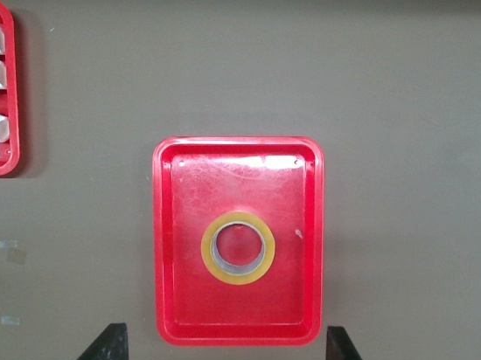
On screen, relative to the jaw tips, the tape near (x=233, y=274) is higher.
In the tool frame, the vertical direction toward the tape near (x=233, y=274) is down.
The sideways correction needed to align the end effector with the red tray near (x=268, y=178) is 4.1cm right.
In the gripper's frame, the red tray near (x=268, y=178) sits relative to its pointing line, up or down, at 6.7cm up.
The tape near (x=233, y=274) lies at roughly 51.3cm from the camera.
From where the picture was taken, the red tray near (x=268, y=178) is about 55.2cm away.
